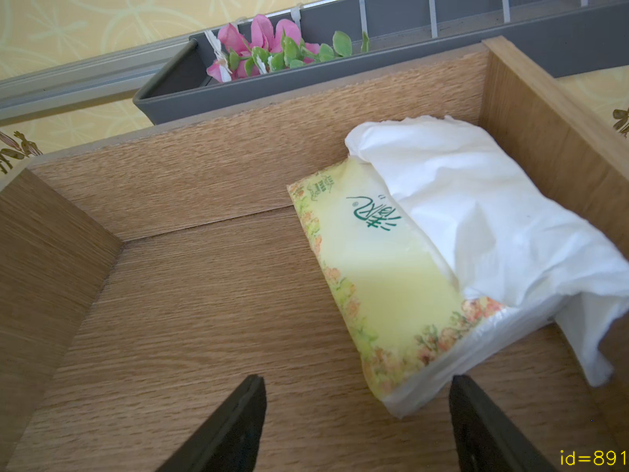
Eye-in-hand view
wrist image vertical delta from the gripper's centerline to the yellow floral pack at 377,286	up 0.026 m
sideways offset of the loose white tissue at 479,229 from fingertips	right 0.047 m
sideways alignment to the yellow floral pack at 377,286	right 0.009 m
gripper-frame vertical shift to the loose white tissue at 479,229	up 0.045 m
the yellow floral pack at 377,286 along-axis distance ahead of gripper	0.022 m
